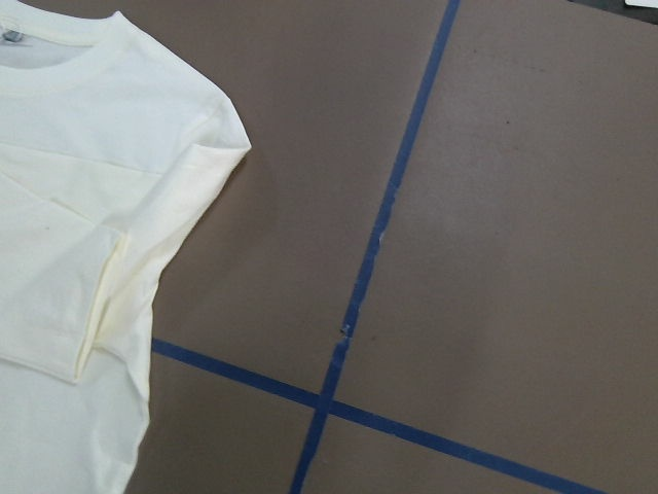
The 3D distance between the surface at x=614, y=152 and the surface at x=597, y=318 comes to 5.5 in.
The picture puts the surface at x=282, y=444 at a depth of 13.5 in.
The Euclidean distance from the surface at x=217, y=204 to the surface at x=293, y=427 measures 7.2 in.
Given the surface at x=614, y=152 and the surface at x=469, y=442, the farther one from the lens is the surface at x=614, y=152.
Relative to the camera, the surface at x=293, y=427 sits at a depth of 13.6 in.
